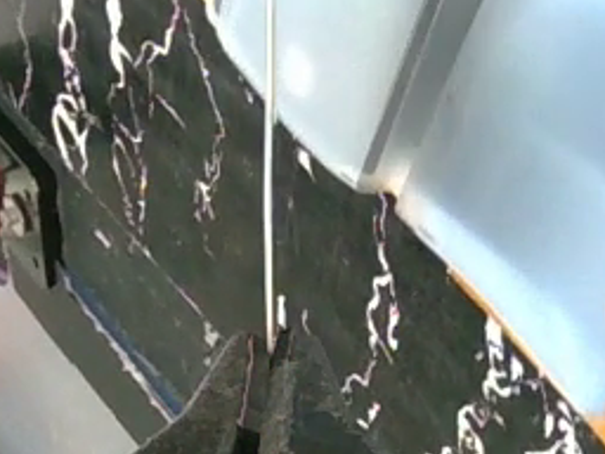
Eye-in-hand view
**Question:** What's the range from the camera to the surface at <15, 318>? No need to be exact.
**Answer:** 56 cm

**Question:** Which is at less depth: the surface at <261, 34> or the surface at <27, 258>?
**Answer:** the surface at <261, 34>

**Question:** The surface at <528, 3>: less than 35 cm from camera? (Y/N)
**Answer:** Y

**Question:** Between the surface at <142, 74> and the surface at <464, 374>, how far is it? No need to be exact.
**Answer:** 15 cm

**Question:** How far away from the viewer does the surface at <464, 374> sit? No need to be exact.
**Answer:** 24 cm

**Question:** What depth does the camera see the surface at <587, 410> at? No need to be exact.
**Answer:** 20 cm

